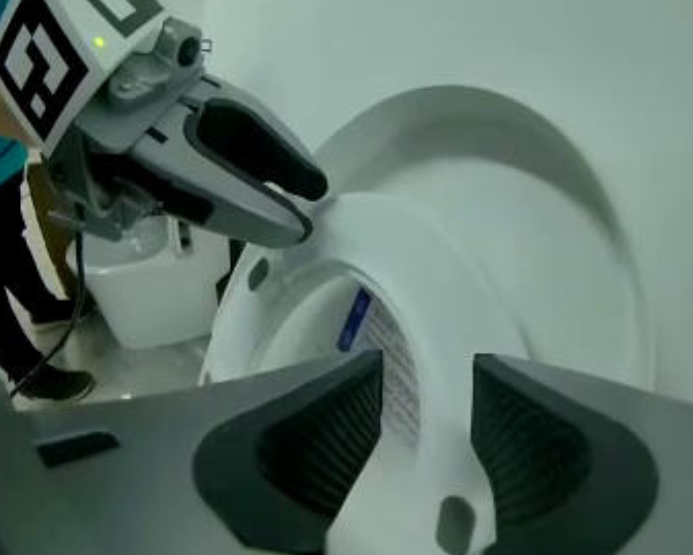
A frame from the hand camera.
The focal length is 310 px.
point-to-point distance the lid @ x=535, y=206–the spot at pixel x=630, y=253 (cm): 6.2
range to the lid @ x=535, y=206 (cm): 15.8
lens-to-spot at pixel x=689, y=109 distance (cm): 8.5
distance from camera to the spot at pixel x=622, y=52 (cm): 10.6
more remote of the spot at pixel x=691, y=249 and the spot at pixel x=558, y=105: spot at pixel x=558, y=105
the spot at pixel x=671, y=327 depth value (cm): 11.6
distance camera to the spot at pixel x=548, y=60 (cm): 14.8
